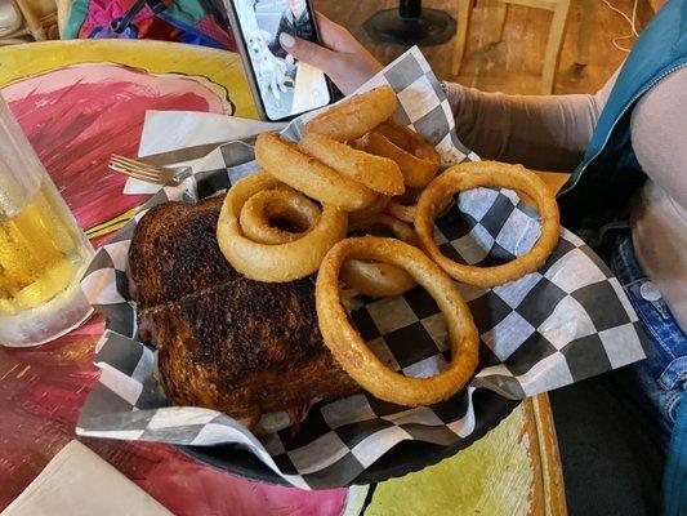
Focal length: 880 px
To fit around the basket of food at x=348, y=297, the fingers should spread 21.4 cm.
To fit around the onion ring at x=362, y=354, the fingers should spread 10.3 cm.
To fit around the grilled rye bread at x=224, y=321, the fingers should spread 13.8 cm.
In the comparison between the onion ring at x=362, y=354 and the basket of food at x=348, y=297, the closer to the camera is the onion ring.
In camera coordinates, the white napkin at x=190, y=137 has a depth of 68.0 cm.
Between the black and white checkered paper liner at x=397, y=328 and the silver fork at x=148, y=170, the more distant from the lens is the silver fork.
